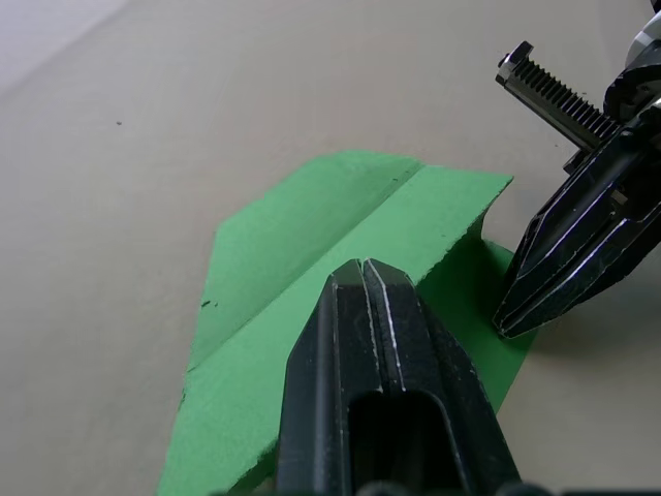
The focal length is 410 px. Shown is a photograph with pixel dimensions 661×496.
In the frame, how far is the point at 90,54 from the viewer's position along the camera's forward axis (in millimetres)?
197

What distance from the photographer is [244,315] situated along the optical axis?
0.13 meters

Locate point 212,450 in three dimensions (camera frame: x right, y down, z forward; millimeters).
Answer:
(-26, 44, 88)

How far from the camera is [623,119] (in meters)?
0.14

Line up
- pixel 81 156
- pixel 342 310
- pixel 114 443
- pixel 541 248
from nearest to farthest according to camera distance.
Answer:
pixel 342 310 → pixel 114 443 → pixel 541 248 → pixel 81 156

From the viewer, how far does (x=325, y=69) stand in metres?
0.22

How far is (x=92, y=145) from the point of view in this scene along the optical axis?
0.16 meters

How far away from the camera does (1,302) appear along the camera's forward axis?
0.12 metres

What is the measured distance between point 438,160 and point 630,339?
0.10m

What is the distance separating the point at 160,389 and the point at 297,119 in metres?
0.13

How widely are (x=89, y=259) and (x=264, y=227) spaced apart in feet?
0.20

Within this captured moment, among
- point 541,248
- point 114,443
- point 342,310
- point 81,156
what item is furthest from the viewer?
point 81,156

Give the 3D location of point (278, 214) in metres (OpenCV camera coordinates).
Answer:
(-0.020, -0.012, 0.157)

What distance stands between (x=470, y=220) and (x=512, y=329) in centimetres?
3.9

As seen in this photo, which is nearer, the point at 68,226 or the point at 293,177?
the point at 68,226

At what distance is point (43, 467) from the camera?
100 millimetres

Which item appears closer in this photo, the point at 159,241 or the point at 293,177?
the point at 159,241

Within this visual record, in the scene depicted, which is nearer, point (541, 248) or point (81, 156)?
point (541, 248)

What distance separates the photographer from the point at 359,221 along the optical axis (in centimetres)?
15.9

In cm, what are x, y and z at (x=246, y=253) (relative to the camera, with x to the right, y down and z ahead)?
(-3.0, 0.2, 14.4)

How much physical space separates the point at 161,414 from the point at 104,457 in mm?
16

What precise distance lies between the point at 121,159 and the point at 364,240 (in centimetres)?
10.3

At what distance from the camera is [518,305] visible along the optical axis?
13.5 cm
